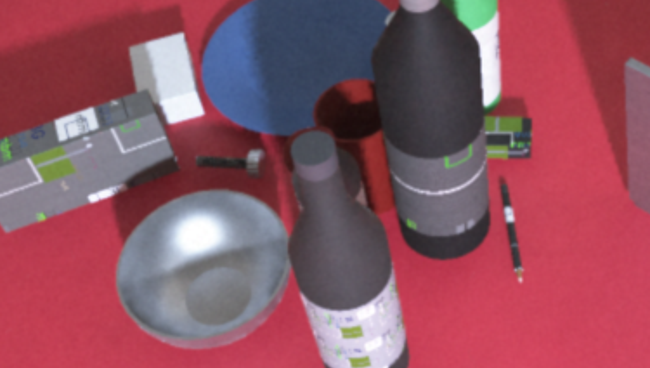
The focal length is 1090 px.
Question: Checking: how far is the bowl at (205, 269) from my camera right now? I need it in cm. Tell me briefly.
Answer: I'd estimate 104.9 cm.

Question: Does the bottle at (434, 122) appear closer to the camera than pixel (377, 164) in this picture? Answer yes or no.
Answer: yes

Question: What's the distance from my viewpoint to pixel (307, 91)? I need it in cm. Tell me briefly.
Answer: 116.8 cm or so.

Question: Based on this photo, what's the distance between the bottle at (434, 122) and the bowl at (205, 269)? I need it in cm. Tell me briefly.
Answer: Just about 30.5 cm.

Question: Tell me the distance from the camera to pixel (482, 35). I need it in cm. Tell me briefly.
Answer: Maybe 102.4 cm.

Question: Would pixel (510, 18) be more than 82 cm from the camera in this shot? Answer yes or no.
Answer: yes

Question: Determine the distance from pixel (487, 75) to pixel (377, 164). I need it in cm. Tell me briefly.
Answer: roughly 16.1 cm

Question: Looking at this photo, what's the depth of pixel (325, 47)? I need it in cm. Tell me briefly.
Answer: About 120.3 cm.

